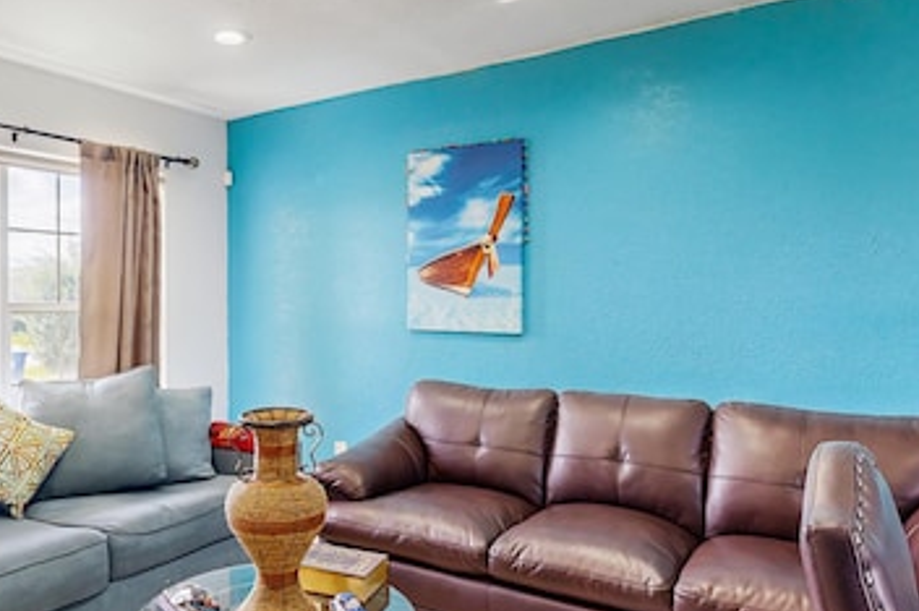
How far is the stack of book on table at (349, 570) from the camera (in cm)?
178.8
